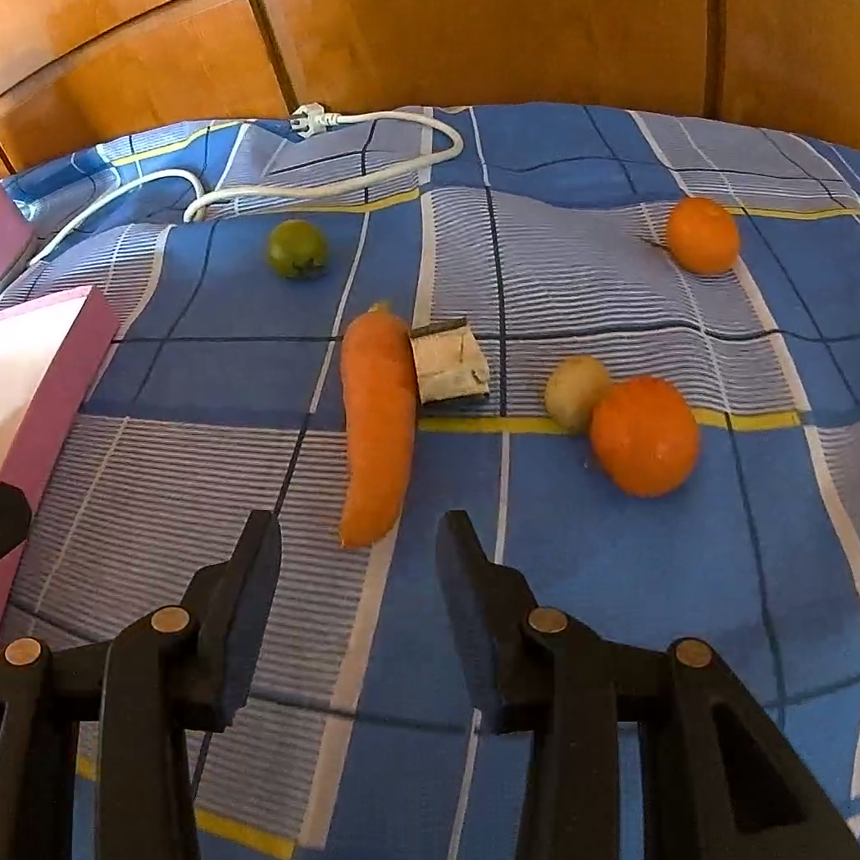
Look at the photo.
Getting the green fruit at (297, 247) to the small yellow fruit at (580, 380) means moving it which way on screen, right or left?
right
Would the robot find the green fruit at (297, 247) narrow enough for its fingers, which open to 0.06 metres?
yes
Which horizontal direction does the green fruit at (297, 247) take toward the orange at (643, 432) in this image, right or left?
right
Which horizontal direction in the frame leads the carrot to the orange at (643, 432)?
right
Quick check: is the carrot less than 0.04 metres wide?
yes
Seen from the camera, does the green fruit at (297, 247) have to move closer or farther to get over to the orange at (643, 432)?
closer
Which direction in the image, down or up, should the green fruit at (297, 247) be moved toward the small yellow fruit at (580, 380)?
down
In the camera image, is the green fruit at (297, 247) up or down from the orange at (643, 432)?
up
